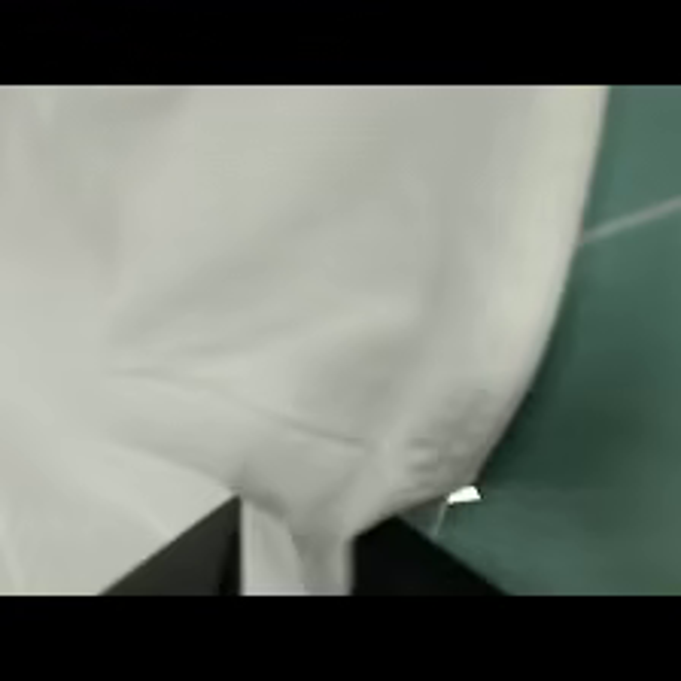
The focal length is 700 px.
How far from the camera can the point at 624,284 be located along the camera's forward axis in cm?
11.4

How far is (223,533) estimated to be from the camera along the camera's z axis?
163 millimetres

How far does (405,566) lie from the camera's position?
142mm

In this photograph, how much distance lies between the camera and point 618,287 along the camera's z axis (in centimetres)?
11.5

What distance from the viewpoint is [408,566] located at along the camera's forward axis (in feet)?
0.47
